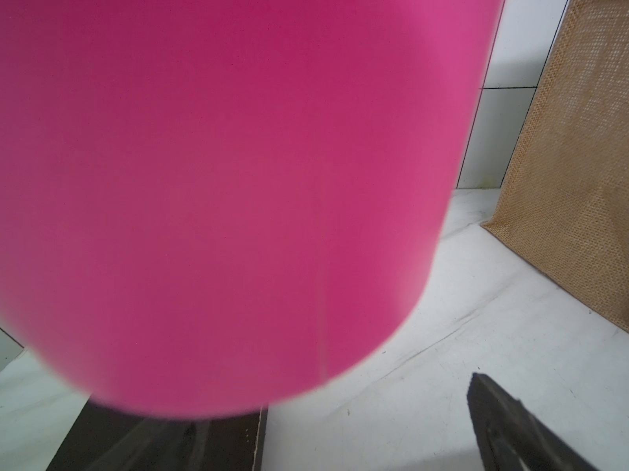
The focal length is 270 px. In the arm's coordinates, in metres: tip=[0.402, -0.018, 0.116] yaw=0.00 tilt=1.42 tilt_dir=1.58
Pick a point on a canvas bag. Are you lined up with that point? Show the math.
Canvas bag: pixel (597, 213)
Going straight down, the gripper lands: below the picture
Gap right in the picture ≈ 0.224 m
Gap up in the picture ≈ 0.148 m
Picture right, in the arm's axes = (cos(yaw), sin(yaw)) = (cos(0.00), sin(0.00)) = (1.000, 0.000)
Picture up, in the arm's axes = (-sin(yaw), cos(yaw)) = (0.000, 1.000)
Move = gap right × picture right + gap up × picture up = 0.224 × (1.000, 0.000) + 0.148 × (0.000, 1.000) = (0.224, 0.148) m
Goal = tip + move = (0.402, -0.018) + (0.224, 0.148) = (0.626, 0.130) m
Length of the move = √(0.224² + 0.148²) = 0.268 m
Lined up (within 0.02 m)? 0.268 ≥ 0.02, so no
